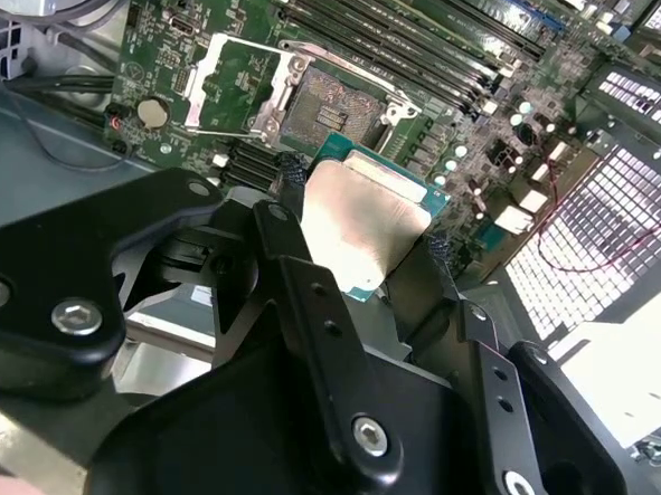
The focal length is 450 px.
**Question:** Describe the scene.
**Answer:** A black robotic gripper holds a processor with a metal lid above a green circuit board. The board has an open socket with a metal frame, long dark memory slots and many small components. A perforated metal panel and bright light are visible on the right.

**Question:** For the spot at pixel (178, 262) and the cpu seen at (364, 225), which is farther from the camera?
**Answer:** the cpu seen at (364, 225)

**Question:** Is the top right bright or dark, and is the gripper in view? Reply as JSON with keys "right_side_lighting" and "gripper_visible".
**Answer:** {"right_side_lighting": "bright", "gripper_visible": true}

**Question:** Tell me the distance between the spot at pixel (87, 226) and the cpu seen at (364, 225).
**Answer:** 3.4in

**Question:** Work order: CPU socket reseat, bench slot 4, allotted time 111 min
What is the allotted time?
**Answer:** 111 min

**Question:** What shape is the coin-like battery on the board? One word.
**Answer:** Round

